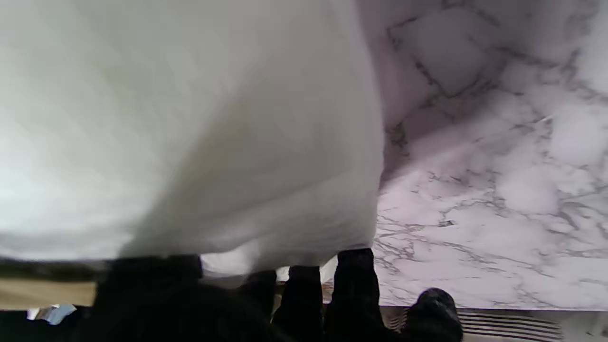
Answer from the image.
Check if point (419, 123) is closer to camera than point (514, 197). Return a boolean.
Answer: True
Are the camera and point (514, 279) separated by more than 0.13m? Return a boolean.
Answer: True
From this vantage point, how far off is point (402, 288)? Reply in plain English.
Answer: Point (402, 288) sits 0.381m from the camera.
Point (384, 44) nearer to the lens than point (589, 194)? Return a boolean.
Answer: True
